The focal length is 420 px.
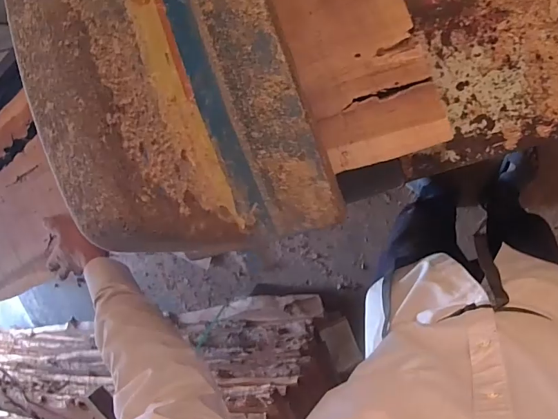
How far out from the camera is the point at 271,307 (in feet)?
5.135

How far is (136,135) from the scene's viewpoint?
24.5 centimetres

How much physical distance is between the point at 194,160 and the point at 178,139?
0.021 m

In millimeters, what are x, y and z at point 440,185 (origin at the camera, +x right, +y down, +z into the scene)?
(481, -72, 1201)

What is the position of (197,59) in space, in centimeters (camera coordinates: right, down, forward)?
(-7.2, -12.1, 33.0)

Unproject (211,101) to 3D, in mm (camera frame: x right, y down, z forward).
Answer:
(-58, -86, 337)

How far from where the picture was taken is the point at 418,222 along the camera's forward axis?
929mm

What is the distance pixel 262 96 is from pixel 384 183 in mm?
224

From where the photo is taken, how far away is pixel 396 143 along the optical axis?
0.440 metres

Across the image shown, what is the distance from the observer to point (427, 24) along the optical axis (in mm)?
429

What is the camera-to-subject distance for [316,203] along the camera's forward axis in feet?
1.216

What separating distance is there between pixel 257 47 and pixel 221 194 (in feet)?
0.408

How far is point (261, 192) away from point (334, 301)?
5.245 ft

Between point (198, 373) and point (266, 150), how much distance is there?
24.5 cm

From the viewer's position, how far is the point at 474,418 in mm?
245

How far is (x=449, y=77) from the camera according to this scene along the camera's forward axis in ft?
1.447

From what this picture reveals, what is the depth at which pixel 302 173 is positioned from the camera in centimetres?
36.4
